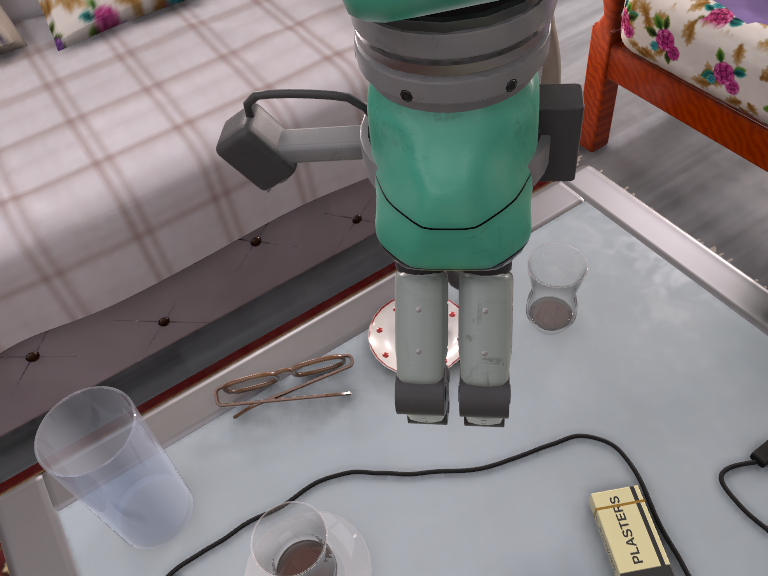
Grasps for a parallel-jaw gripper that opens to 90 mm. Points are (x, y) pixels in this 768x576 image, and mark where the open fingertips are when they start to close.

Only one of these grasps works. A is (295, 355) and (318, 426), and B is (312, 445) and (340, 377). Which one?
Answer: A

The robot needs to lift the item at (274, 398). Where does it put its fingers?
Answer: [[288, 359], [294, 426]]

